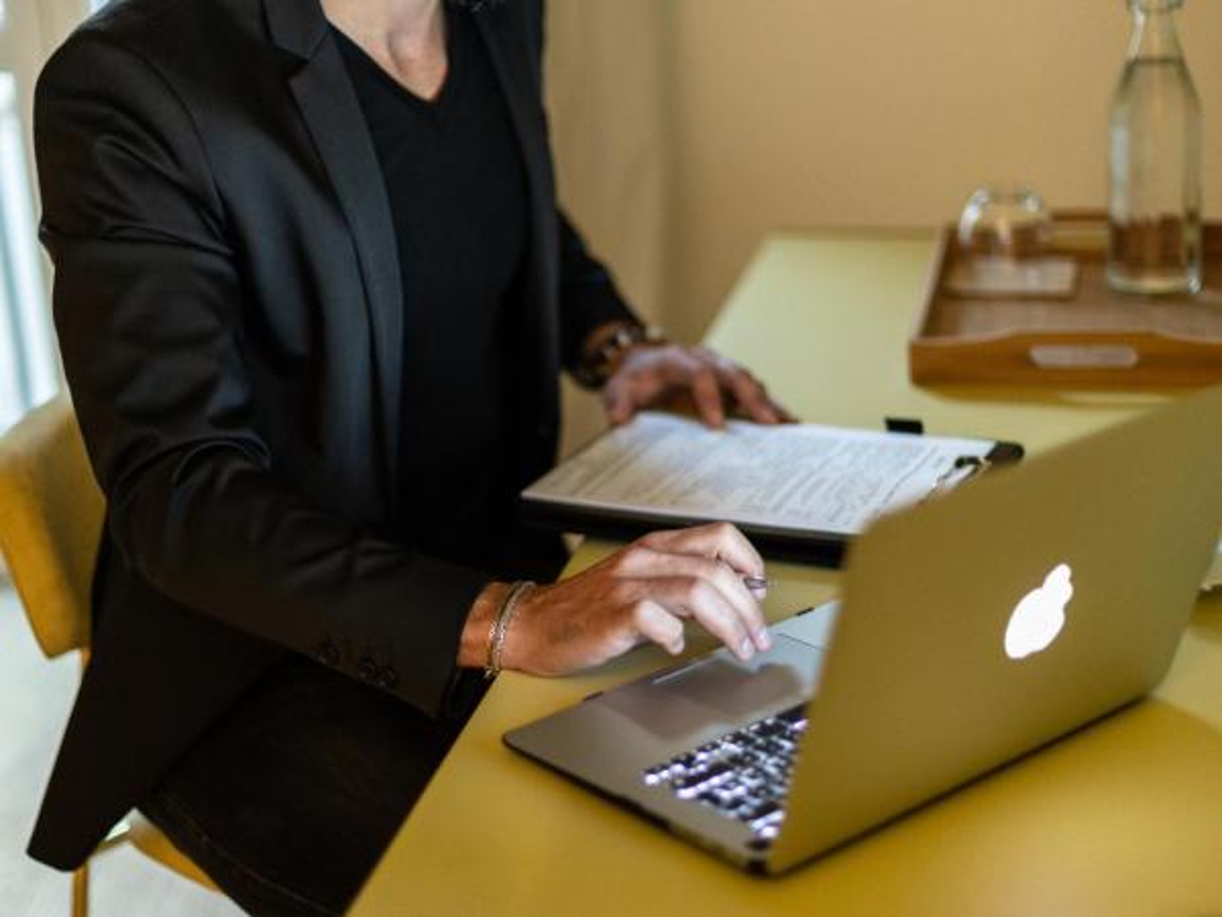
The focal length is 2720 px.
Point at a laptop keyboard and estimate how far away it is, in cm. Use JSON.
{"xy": [740, 771], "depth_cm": 141.1}
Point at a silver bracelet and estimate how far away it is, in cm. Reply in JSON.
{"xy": [504, 624], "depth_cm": 159.5}
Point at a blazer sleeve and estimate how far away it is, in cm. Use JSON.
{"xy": [200, 398], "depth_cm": 171.1}
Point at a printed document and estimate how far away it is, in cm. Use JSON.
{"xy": [756, 473], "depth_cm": 182.5}
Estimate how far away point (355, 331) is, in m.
1.846
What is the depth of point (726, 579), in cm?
152.5
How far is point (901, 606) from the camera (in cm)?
128.7
